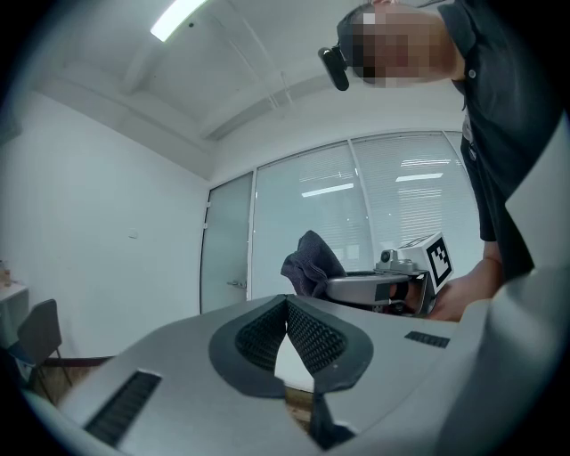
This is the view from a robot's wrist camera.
Prompt: depth check: the spot at pixel (x=166, y=253) beyond the spot at pixel (x=394, y=167)? (yes/no)
Response: yes

Prompt: Estimate the camera's range to the spot at pixel (x=283, y=277). Tell me briefly.
Response: Approximately 113 centimetres.

Prompt: Can you tell how far the spot at pixel (x=289, y=135) is from the camera? Answer in a sentence.
Response: I'd say 147 centimetres.

